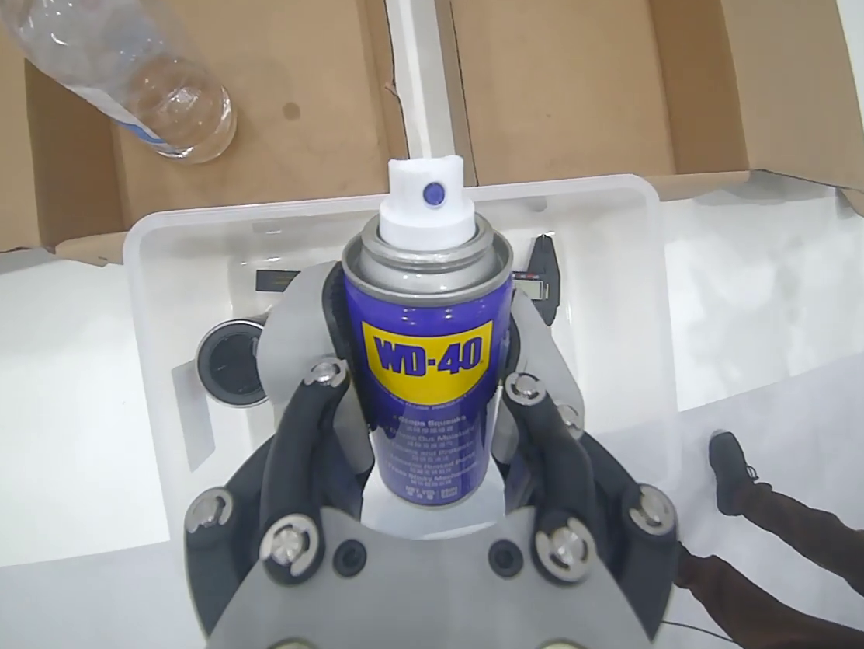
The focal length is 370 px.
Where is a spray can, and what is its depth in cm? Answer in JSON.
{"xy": [425, 269], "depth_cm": 8.7}
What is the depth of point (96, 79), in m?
0.159
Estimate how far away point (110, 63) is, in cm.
15.4
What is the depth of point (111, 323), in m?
0.263
